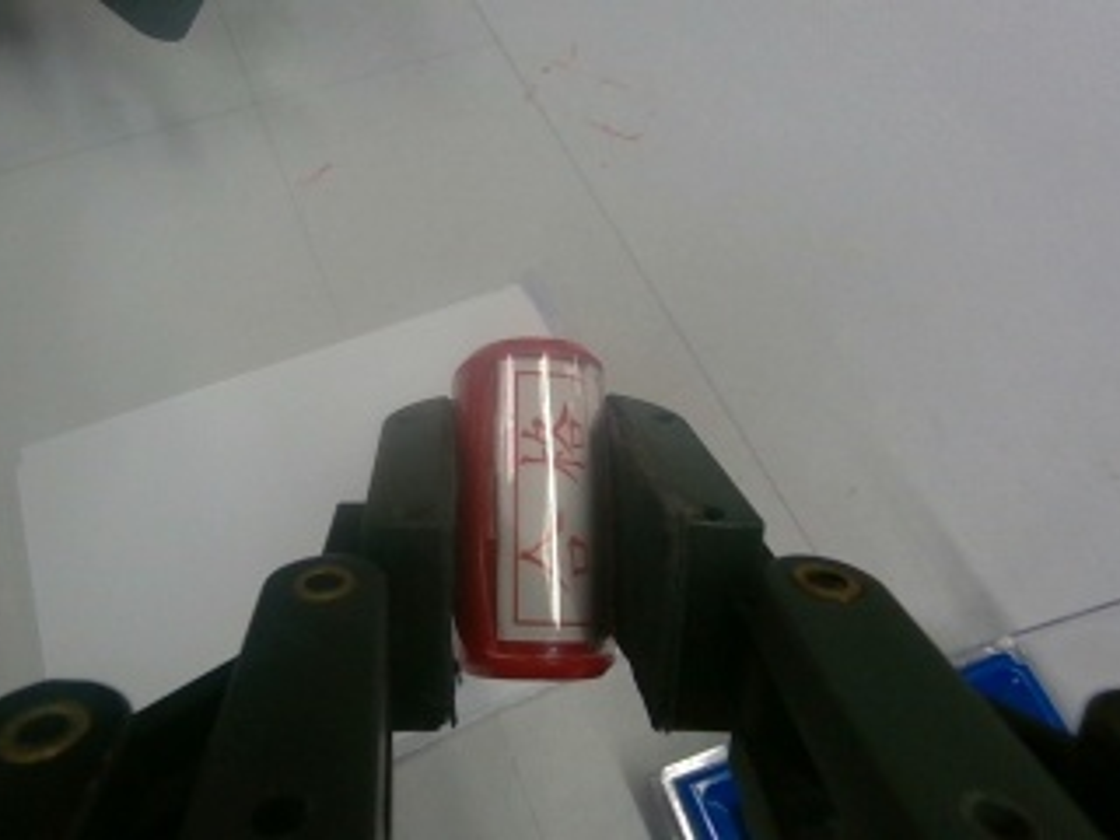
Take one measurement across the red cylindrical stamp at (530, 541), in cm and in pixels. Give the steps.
Actual size ≈ 4.1 cm
Endpoints: (523, 340), (535, 676)
Size in pixels = √((535 - 523)² + (676 - 340)²) = 336 px
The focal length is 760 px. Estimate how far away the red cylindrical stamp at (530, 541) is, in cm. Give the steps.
Depth = focal length × actual size / size in pixels = 760 × 4.1 / 336 = 9.3 cm
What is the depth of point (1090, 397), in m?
0.21
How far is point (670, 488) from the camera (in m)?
0.08
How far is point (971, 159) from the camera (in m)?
0.26
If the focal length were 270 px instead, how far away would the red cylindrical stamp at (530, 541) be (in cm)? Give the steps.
Depth = focal length × actual size / size in pixels = 270 × 4.1 / 336 = 3.3 cm
